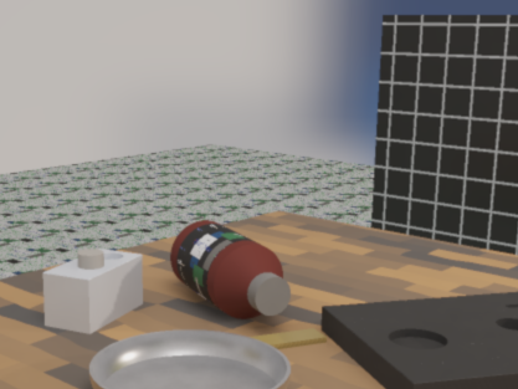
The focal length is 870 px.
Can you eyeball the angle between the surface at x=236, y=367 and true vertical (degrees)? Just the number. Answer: 89
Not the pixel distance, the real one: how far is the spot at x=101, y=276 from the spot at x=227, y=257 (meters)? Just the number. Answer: 0.10
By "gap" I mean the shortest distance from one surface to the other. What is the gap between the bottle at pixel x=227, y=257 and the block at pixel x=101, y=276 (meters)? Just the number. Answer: 0.03
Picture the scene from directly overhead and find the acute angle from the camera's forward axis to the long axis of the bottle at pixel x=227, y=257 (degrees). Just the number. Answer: 28
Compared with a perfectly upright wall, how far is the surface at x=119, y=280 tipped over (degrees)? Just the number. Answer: 0
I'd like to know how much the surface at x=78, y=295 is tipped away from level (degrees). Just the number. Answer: 90
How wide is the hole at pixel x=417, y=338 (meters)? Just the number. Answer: 0.04
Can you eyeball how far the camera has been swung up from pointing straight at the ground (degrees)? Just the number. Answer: 79
